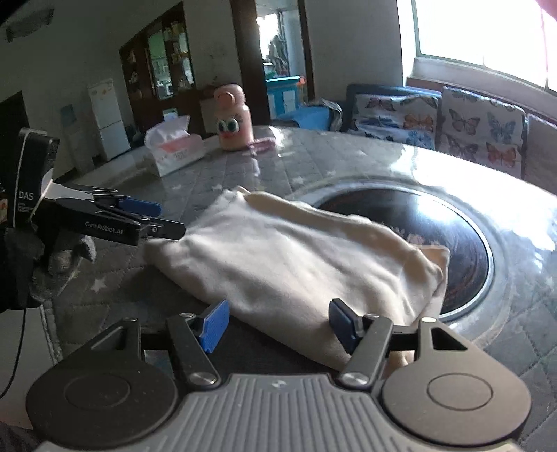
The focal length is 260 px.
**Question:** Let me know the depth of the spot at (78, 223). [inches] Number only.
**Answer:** 6.7

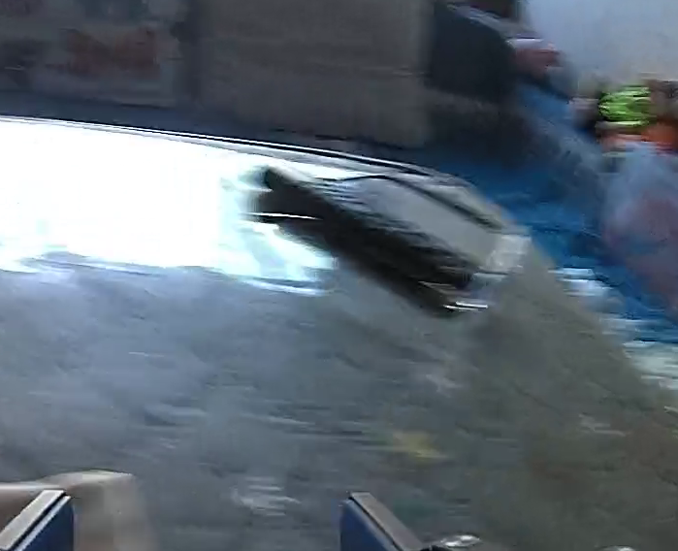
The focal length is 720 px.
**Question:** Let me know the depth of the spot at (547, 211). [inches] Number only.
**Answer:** 63.7

